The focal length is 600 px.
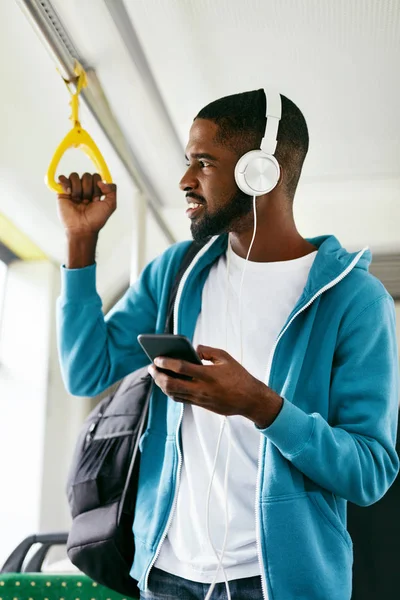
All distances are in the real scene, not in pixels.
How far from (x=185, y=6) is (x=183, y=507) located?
4.39 ft

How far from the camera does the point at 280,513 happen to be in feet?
2.82

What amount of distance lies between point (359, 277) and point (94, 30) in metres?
1.07

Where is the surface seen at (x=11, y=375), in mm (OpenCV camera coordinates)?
(-788, 316, 2525)

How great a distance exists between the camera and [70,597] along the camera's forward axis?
1455 mm

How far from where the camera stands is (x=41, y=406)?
2.48 m

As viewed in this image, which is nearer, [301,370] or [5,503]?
[301,370]

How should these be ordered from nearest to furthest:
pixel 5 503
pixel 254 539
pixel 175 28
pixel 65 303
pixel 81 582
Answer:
pixel 254 539 → pixel 65 303 → pixel 81 582 → pixel 175 28 → pixel 5 503

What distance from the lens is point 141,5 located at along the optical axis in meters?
1.64

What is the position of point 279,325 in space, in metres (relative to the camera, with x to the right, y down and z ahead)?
(0.14, 0.04, 1.04)

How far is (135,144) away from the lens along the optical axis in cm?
223

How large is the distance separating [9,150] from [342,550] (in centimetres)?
176

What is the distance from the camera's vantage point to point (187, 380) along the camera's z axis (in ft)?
2.60

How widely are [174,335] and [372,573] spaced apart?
1204 mm

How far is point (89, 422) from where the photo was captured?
134 cm

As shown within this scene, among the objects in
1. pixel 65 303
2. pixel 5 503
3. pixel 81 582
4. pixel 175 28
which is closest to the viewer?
pixel 65 303

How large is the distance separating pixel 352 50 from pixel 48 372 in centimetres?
168

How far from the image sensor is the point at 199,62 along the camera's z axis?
188 cm

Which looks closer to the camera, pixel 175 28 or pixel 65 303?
pixel 65 303

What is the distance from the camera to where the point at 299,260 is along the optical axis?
3.70ft

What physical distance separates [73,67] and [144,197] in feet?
2.68

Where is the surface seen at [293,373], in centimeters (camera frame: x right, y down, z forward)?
(15, 11, 94)
